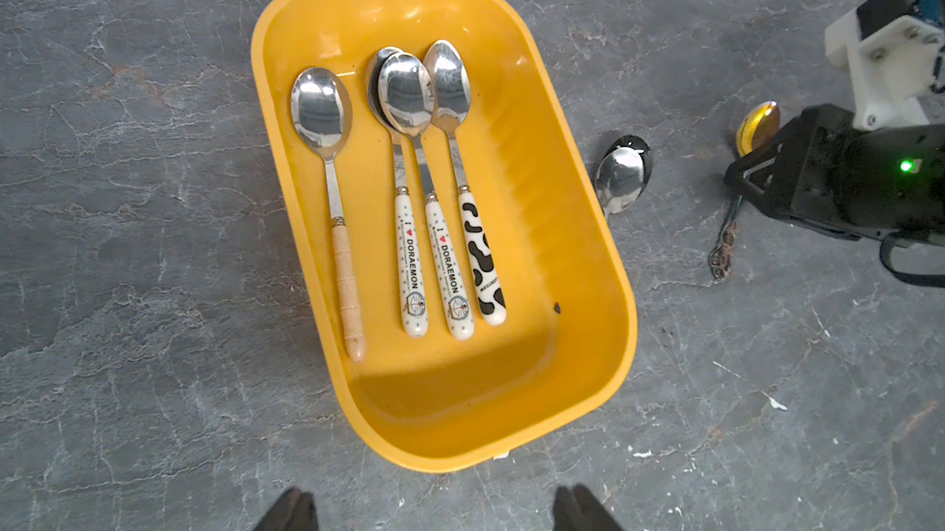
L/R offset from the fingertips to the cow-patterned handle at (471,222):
2.4 centimeters right
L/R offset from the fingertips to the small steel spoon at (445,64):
0.8 centimeters right
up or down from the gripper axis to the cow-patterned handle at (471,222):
down
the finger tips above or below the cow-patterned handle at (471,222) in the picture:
below
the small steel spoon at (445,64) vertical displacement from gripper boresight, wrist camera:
5.3 centimeters up
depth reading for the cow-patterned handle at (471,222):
29.4 centimeters
